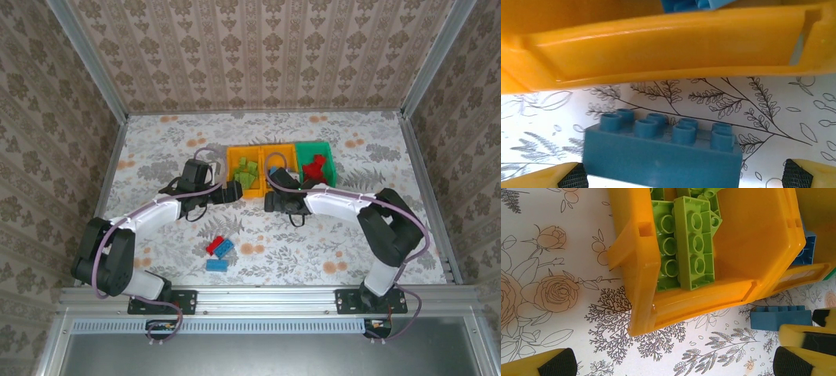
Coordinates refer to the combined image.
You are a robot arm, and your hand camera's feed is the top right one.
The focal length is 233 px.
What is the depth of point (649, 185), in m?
0.091
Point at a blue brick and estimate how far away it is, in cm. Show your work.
Location: (662, 161)
Edges: (585, 134), (741, 165)
Size in the image = √((741 - 585)² + (165 - 134)²) = 159 px
True size ≈ 6.2 cm
Distance = focal length × true size / size in the image = 233 × 6.2 / 159 = 9.1 cm
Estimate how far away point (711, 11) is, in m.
0.071
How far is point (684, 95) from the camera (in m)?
0.119
